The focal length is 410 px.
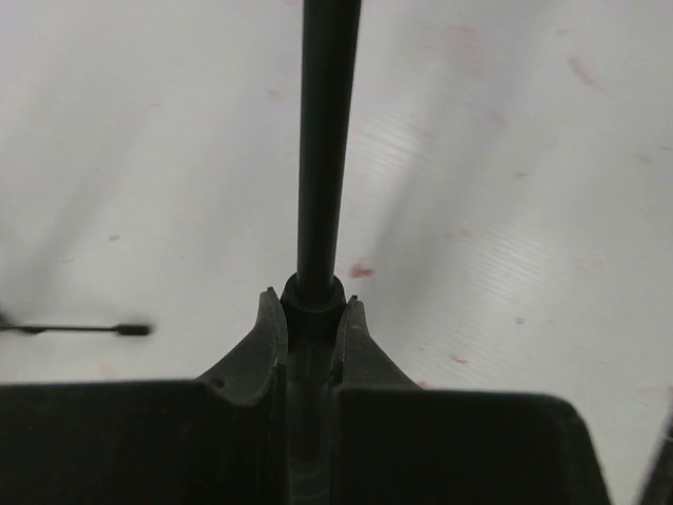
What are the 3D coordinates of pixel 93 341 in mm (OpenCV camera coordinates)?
(-183, 62, 303)

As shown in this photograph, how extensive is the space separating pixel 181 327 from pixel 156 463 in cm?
29.1

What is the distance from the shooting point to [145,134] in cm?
32.4

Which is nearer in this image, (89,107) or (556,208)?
(556,208)

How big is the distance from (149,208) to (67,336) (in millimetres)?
112

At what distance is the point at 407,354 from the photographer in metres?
0.287

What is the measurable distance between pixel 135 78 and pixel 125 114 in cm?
3.1

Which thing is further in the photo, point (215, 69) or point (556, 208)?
point (215, 69)

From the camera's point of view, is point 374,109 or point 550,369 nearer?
point 550,369

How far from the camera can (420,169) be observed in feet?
1.003

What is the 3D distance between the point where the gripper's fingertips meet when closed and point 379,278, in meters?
0.151

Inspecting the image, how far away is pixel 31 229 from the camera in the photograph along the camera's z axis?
0.319 meters

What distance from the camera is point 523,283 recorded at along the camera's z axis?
0.947 ft

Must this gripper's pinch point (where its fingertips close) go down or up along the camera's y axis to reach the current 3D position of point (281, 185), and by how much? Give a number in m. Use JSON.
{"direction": "up", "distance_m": 0.073}

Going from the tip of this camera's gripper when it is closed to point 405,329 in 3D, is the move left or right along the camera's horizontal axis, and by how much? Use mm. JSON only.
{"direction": "right", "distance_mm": 53}

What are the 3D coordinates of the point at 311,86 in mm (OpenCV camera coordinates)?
(-6, -35, 84)

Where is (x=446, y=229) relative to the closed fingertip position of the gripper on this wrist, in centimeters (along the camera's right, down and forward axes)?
(8.4, -3.9, 14.9)

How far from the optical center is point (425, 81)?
31.5 centimetres

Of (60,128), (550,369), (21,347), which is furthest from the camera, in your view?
(60,128)

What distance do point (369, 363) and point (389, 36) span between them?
0.308 metres

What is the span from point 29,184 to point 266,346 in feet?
1.090

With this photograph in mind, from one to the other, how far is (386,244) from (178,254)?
15.5 cm

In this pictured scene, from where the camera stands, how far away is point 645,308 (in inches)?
11.06

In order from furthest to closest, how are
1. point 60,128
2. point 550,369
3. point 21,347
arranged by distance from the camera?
point 60,128 → point 21,347 → point 550,369

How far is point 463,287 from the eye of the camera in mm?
291

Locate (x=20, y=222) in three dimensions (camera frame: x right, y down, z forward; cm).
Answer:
(-25.1, -2.8, 32.0)

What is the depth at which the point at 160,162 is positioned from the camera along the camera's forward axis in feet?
1.050
